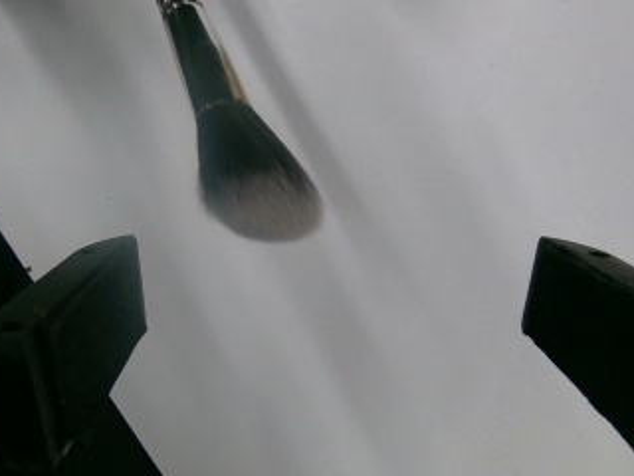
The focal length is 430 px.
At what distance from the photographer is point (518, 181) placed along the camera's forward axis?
0.25 metres

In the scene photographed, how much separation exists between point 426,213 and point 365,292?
56 millimetres

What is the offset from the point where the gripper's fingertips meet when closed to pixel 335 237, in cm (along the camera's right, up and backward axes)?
(0.7, 0.7, -12.3)

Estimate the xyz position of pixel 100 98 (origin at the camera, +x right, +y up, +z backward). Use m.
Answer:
(-0.110, 0.071, -0.211)

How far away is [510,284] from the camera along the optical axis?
0.25 meters

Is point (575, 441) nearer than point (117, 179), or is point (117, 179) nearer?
point (117, 179)

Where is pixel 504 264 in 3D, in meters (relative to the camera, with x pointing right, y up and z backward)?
(0.107, -0.015, -0.253)

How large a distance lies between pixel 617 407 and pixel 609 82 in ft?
0.80

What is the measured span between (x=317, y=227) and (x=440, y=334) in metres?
0.09

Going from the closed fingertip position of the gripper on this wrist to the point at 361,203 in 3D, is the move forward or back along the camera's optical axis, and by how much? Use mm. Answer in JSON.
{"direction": "forward", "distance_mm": 124}

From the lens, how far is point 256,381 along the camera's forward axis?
0.773ft

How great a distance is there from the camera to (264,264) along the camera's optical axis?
23.1cm

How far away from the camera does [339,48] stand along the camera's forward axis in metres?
0.23

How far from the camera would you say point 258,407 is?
9.32 inches

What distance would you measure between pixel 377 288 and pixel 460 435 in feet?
0.34

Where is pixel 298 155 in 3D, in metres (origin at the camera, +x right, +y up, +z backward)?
(-0.010, 0.044, -0.229)

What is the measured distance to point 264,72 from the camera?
0.732 ft

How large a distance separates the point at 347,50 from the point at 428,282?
134 millimetres

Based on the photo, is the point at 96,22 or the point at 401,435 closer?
the point at 96,22

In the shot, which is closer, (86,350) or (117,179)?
(86,350)

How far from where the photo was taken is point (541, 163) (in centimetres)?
25.1

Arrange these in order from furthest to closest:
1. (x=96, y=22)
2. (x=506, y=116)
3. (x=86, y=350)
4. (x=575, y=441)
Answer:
(x=575, y=441)
(x=506, y=116)
(x=96, y=22)
(x=86, y=350)

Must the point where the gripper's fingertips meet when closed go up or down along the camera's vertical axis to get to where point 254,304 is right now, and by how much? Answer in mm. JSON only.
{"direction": "down", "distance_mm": 29}

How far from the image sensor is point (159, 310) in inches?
8.84

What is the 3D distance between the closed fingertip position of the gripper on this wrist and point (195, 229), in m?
0.13

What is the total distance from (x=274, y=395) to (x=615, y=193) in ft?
0.75

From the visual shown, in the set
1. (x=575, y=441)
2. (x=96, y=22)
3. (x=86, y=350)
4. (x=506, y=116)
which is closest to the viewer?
(x=86, y=350)
